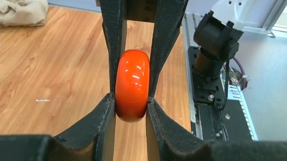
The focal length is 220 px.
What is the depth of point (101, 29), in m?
0.636
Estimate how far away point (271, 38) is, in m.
0.711
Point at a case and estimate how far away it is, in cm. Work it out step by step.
Position in the image: (132, 81)
Edge pixels: (130, 122), (133, 49)
Size in pixels = √((133 − 130)² + (122 − 49)²) = 73 px
True size ≈ 4.6 cm
Distance = focal length × true size ÷ size in pixels = 220 × 4.6 ÷ 73 = 13.9 cm
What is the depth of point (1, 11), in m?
0.554
